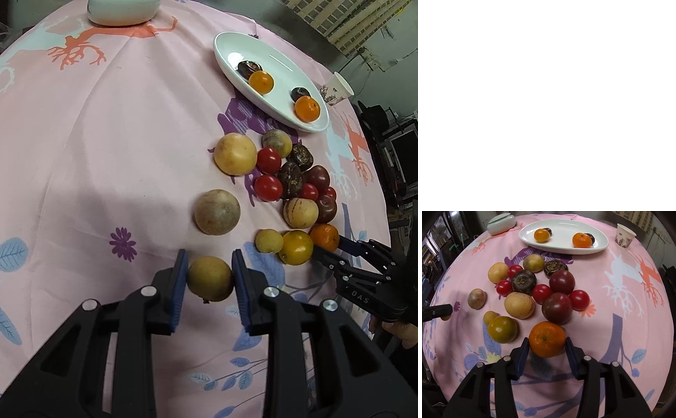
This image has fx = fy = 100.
**Would you say the pink printed cloth seen at (x=620, y=322) lies more than 70mm from where the camera is?**
Yes.

**Which of the two, the surface at (x=541, y=389) or the surface at (x=624, y=279), is further from the camera? Tell me briefly.**
the surface at (x=624, y=279)

**I want to know how far the surface at (x=554, y=385) is from the pink printed cloth seen at (x=620, y=322). Use mm. Answer in a sentence.**
I get 144mm.

**How far does the surface at (x=569, y=328) lie from the point of view of this shot? Use mm. Answer in a sentence.**
It's 137mm away.

**For the surface at (x=600, y=273) and the surface at (x=554, y=385), how much farther from the camera is the first? Use mm. Answer in a sentence.**
My estimate is 56mm.

**How far does the surface at (x=569, y=357) lie from the point of view of this shot? Use mm. Tell me briefly.**
Around 92mm.

